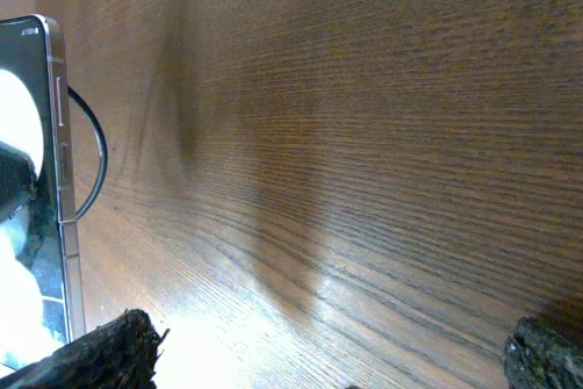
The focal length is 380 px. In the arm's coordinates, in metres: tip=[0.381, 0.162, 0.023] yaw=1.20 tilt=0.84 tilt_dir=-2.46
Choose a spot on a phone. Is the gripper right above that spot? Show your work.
Phone: at (27, 254)
Where the gripper would land: (413, 300)
Offset right in the image ≈ -0.157 m
Offset up in the image ≈ 0.002 m
Image right, in the arm's axes = (cos(yaw), sin(yaw)) = (cos(1.20), sin(1.20)) = (0.362, 0.932)
Image up, in the arm's axes = (-sin(yaw), cos(yaw)) = (-0.932, 0.362)
Move = offset right × image right + offset up × image up = -0.157 × (0.362, 0.932) + 0.002 × (-0.932, 0.362) = (-0.059, -0.146) m
Target = tip + move = (0.381, 0.162) + (-0.059, -0.146) = (0.322, 0.016) m
Distance to move = √((-0.059)² + (-0.146)²) = 0.157 m
Lined up (within 0.02 m)? 0.157 ≥ 0.02, so no
